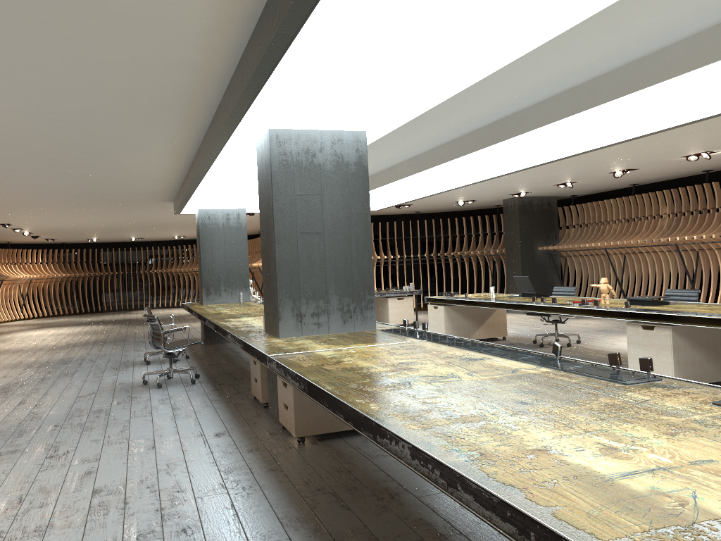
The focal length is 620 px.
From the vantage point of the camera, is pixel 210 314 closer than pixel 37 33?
No

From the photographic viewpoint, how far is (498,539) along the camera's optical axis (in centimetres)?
295

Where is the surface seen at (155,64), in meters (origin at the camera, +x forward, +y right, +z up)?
(4.29, -1.41, 1.34)

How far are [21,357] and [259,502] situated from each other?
30.5ft

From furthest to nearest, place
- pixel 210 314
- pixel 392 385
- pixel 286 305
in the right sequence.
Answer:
1. pixel 210 314
2. pixel 286 305
3. pixel 392 385

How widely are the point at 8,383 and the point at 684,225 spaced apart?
1162cm

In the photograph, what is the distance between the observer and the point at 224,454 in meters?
4.55

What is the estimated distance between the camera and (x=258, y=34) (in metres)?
3.62

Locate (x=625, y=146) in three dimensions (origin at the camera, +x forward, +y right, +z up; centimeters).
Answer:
(852, 362, 155)

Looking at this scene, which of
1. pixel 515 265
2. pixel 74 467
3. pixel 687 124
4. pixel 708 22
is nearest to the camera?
pixel 708 22

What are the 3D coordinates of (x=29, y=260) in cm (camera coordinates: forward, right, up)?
(2237, -1187, -4)

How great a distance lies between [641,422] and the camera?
213 centimetres

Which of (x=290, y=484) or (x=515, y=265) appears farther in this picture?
(x=515, y=265)

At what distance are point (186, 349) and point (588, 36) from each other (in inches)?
347

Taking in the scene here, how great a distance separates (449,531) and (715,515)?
74.9 inches

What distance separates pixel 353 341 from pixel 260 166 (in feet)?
6.41

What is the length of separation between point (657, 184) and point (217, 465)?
44.9 ft

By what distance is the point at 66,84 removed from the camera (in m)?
4.62

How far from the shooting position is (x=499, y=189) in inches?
517

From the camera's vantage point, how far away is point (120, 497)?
3.77 m

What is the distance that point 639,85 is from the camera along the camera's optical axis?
4672 millimetres

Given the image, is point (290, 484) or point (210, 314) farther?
point (210, 314)

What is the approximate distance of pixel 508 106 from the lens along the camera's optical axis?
5.92 m
